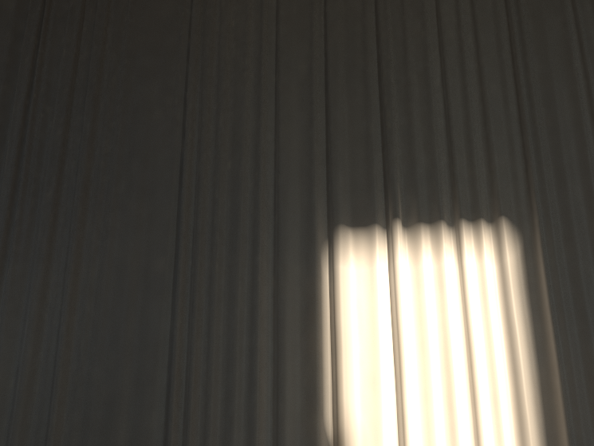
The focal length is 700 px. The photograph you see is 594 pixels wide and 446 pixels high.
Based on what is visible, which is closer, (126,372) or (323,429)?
(323,429)

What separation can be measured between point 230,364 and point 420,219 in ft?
7.69

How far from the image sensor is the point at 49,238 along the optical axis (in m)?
7.34

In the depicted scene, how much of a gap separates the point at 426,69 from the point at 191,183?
276cm

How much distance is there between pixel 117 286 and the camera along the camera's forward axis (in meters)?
7.02

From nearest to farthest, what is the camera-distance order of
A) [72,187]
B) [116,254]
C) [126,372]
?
[126,372] → [116,254] → [72,187]

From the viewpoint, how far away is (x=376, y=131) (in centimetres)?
752

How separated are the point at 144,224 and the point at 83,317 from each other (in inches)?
45.0

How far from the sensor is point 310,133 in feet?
24.8

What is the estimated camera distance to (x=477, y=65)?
7758 millimetres

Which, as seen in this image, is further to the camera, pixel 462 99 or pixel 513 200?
pixel 462 99

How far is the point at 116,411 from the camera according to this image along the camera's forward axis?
6410 millimetres

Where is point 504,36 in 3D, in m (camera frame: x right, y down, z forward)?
(2.21, -1.96, 7.86)

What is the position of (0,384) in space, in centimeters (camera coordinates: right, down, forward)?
(-288, 155, 666)

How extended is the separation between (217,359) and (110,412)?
1.12m

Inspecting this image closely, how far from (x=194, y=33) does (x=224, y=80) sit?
2.45ft

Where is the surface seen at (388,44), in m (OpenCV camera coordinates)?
(0.99, -1.88, 7.91)

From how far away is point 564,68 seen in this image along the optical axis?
7591 millimetres

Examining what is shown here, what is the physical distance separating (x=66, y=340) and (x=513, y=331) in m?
4.26

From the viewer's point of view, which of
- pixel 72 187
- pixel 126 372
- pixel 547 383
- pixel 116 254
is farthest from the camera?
pixel 72 187

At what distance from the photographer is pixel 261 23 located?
27.2 feet

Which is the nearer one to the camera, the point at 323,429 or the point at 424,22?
the point at 323,429

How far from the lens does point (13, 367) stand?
22.3 ft
